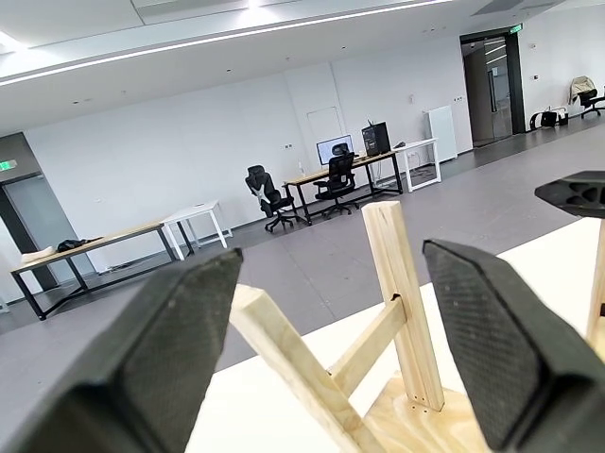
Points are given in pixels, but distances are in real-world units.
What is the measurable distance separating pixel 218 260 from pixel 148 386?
3.5 cm

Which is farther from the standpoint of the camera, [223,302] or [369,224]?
[369,224]

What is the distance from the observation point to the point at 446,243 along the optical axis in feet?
0.29

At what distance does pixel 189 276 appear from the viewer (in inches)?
2.72

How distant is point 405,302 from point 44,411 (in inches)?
9.35

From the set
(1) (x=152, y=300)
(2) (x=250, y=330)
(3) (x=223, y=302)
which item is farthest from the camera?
(2) (x=250, y=330)

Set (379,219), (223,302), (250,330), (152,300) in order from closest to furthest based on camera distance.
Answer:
1. (152,300)
2. (223,302)
3. (250,330)
4. (379,219)

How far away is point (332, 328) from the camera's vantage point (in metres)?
0.49

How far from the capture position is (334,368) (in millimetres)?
203

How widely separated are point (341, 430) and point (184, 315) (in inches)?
6.60

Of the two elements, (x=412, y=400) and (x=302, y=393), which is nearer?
(x=302, y=393)

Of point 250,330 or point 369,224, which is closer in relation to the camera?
point 250,330

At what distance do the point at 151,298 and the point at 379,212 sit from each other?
198mm

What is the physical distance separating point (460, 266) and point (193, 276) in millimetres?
68

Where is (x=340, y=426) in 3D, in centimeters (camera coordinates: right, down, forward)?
(1.3, 12.0, 18.5)

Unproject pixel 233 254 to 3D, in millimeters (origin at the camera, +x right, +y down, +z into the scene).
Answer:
(-28, 4, 92)

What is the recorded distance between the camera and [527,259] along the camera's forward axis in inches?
20.51

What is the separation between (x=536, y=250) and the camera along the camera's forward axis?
539mm

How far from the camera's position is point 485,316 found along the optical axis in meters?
0.07

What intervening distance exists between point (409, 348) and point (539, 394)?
0.23m

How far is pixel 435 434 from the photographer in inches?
10.19

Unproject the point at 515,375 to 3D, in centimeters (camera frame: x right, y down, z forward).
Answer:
(3.8, 2.6, 5.5)

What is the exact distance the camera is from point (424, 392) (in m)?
0.28
